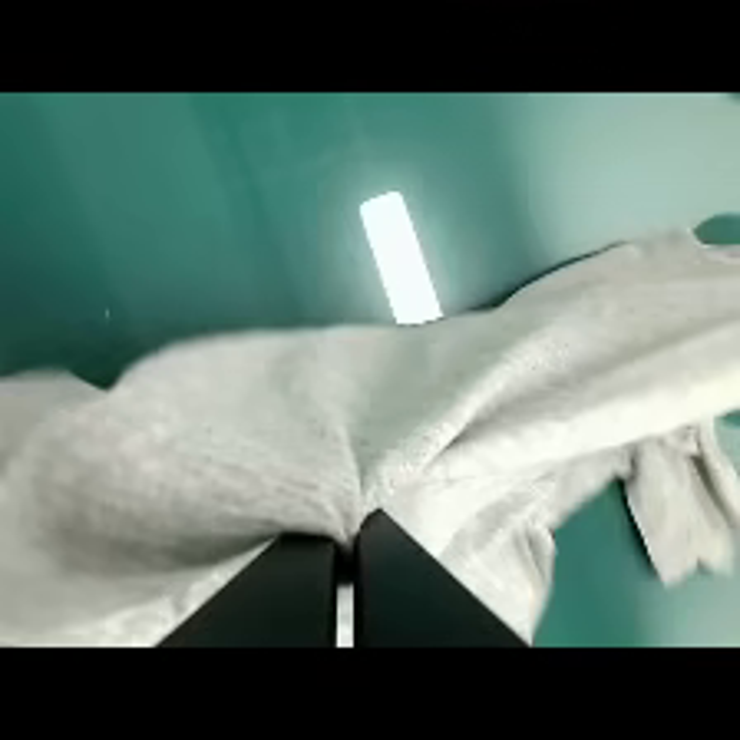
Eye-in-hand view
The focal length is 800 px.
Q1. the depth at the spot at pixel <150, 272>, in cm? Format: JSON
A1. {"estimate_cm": 35.1}

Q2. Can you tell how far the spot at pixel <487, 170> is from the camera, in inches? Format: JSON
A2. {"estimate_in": 18.2}

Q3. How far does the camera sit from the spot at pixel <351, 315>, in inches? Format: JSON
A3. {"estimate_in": 15.9}

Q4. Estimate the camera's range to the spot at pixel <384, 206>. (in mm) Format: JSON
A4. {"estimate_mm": 423}

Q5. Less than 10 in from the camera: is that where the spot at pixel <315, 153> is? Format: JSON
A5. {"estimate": false}

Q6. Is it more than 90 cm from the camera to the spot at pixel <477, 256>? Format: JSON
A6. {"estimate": false}

